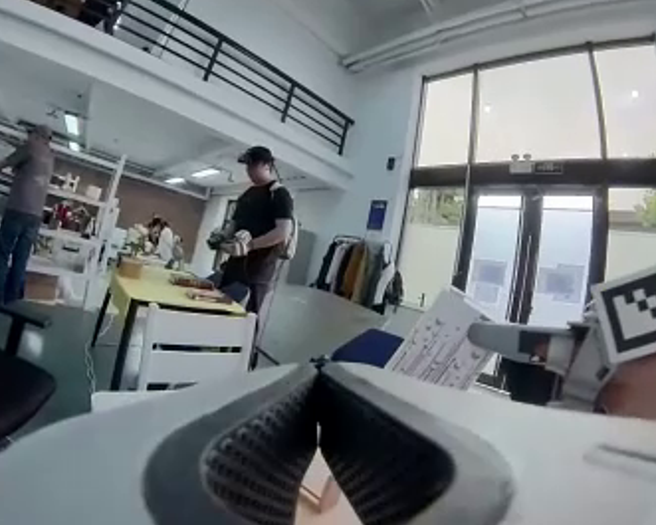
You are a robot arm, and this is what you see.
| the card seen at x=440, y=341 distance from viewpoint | 0.33m |
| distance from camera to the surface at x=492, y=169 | 3.47m |
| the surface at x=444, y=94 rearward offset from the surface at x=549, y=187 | 1.10m |
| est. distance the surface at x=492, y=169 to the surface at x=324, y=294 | 2.71m |
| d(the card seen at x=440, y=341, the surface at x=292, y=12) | 5.39m |
